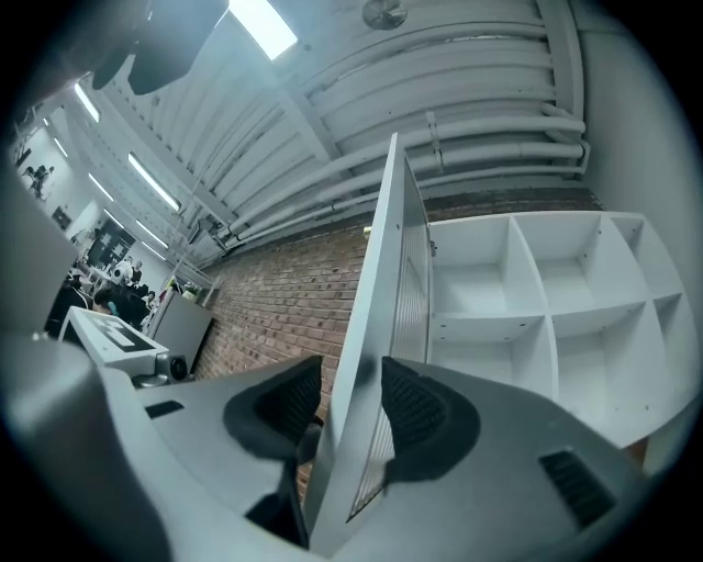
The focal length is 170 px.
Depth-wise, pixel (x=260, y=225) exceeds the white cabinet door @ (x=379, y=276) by 1.5 m.
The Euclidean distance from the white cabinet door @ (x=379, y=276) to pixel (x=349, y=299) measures 0.8 m.
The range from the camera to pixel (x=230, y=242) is 2.0 m.
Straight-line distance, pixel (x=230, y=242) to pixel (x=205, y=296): 0.8 m.
